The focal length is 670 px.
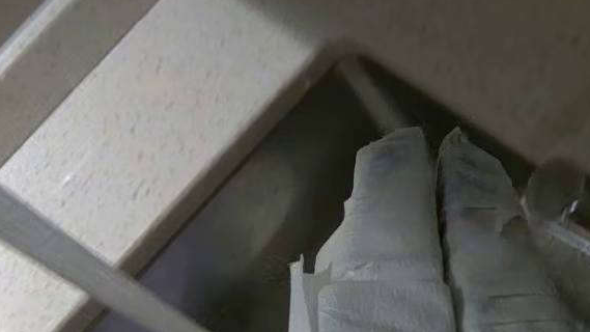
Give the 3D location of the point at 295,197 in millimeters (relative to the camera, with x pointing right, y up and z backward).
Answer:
(1, -20, -410)

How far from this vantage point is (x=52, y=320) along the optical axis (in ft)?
1.256

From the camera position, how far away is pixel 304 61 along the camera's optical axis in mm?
388

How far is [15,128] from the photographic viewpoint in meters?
0.469

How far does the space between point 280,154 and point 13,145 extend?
195mm

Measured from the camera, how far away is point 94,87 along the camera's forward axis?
467 millimetres

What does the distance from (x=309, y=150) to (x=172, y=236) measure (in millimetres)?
93

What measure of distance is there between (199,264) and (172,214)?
3.9cm

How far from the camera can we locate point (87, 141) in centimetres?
44.4

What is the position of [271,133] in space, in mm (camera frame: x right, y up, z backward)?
(-13, 18, -389)

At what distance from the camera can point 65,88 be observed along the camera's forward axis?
47.4cm

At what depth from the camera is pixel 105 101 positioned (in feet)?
1.493

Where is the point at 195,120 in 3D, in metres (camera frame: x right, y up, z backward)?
(-0.057, 0.026, -0.406)

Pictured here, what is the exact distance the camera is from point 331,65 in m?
0.384

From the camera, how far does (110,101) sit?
1.485 feet
